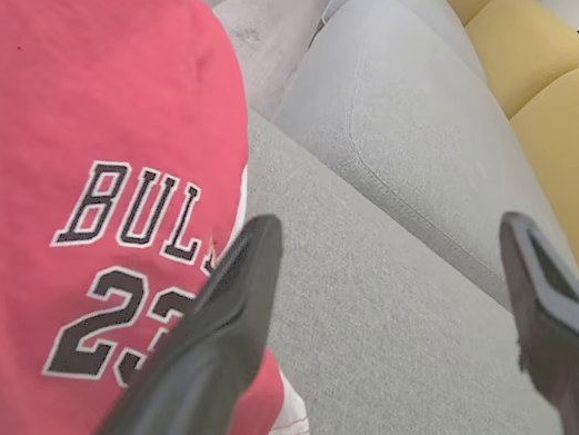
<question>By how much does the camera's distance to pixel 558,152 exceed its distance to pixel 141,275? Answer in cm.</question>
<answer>by 110.9 cm</answer>
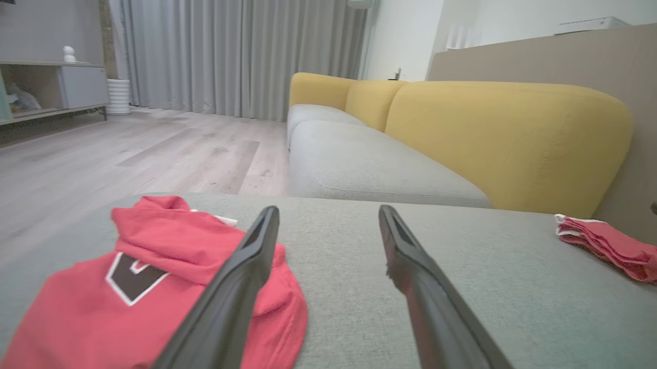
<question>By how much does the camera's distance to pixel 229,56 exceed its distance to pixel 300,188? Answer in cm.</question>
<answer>by 239.1 cm</answer>
